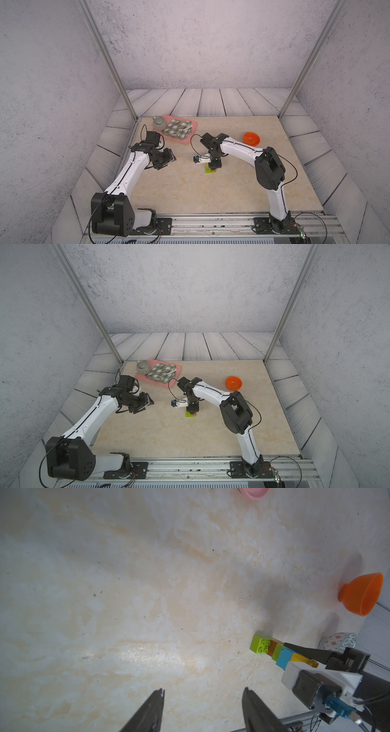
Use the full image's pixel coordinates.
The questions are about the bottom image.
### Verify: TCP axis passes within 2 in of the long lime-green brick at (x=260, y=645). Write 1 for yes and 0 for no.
0

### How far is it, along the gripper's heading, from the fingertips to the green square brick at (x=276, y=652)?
Approx. 5.6 in

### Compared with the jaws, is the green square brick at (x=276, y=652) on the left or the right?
Right

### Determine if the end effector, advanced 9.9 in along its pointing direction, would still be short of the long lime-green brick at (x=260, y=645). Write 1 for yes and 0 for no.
0

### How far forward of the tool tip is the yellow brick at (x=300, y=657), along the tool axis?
Approx. 4.0 in

